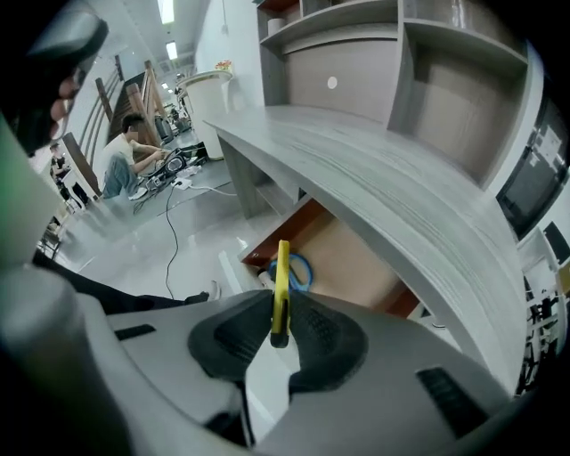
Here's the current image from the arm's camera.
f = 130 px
farther from camera (the open drawer at 355,258 vs the thin yellow stick at 281,272): open drawer
the point at 170,295 depth (m): 0.69
the point at 194,169 rearward offset from the point at 183,285 (m): 0.26
range to the point at 284,126 (m): 0.20
the point at 335,111 distance from viewpoint (m): 0.37
range the open drawer at 355,258 to the thin yellow stick at 281,272 (m): 0.12
estimated depth of the point at 285,174 (m): 0.11
the point at 325,255 depth (m): 0.20
